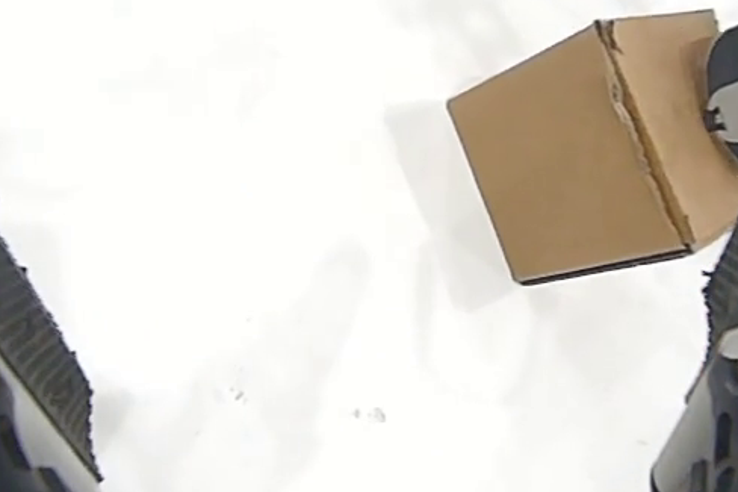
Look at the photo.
Jaw opening for the cardboard? -> 3.5 in
The cardboard — depth? -> 10.3 in
